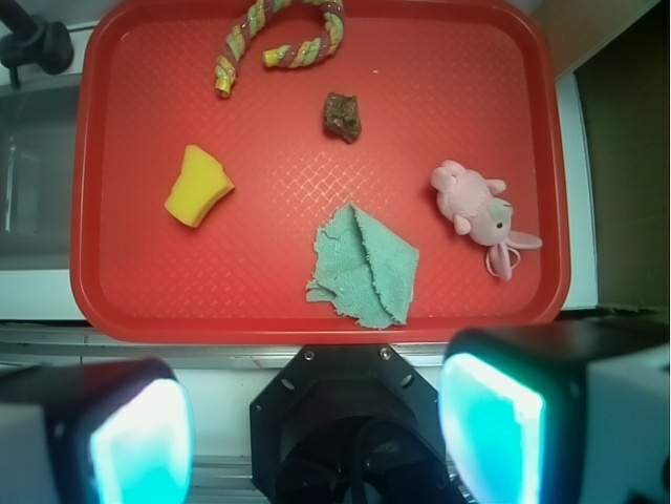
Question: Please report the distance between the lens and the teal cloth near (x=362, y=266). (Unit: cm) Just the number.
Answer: 28.6

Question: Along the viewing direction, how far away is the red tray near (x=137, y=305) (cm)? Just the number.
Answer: 29.7

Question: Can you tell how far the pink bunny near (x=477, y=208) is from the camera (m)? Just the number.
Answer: 0.280

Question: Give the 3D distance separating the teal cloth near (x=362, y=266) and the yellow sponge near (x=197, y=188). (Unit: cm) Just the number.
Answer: 14.6

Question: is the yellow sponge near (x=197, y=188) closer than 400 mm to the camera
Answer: yes

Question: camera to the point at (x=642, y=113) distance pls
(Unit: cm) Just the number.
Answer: 25.7

